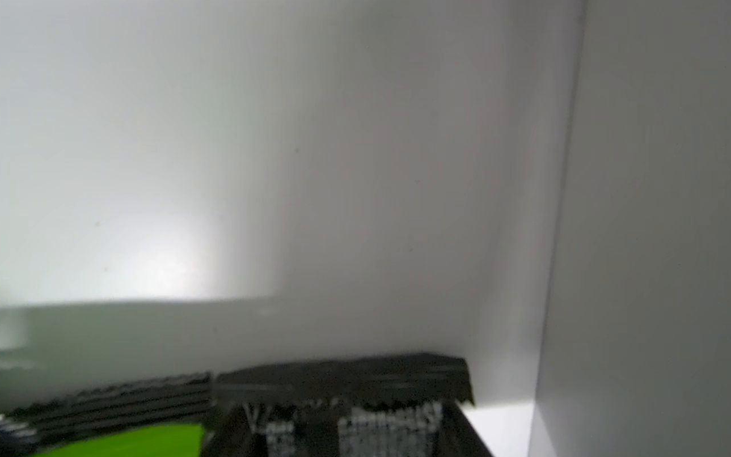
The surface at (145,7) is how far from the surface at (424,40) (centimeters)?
4.9 centimeters.
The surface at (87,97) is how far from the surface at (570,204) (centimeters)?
9.8 centimeters.
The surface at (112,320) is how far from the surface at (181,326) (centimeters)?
1.5 centimeters.
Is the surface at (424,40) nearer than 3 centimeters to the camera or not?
Nope.
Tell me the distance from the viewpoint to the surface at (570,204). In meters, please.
0.083 meters.
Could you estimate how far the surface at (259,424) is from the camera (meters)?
0.083 meters.
